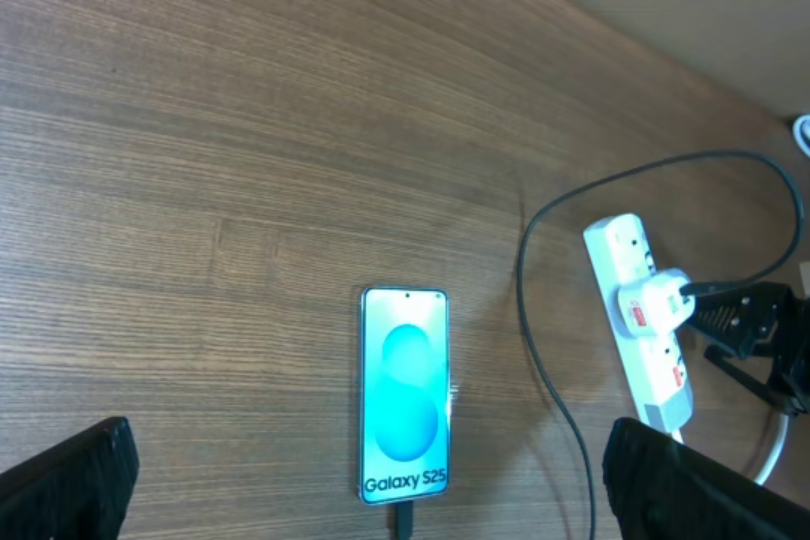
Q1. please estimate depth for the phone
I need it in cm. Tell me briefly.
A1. Roughly 34.3cm from the viewpoint.

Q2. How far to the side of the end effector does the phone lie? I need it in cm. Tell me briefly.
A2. Estimate: 2.2cm to the right.

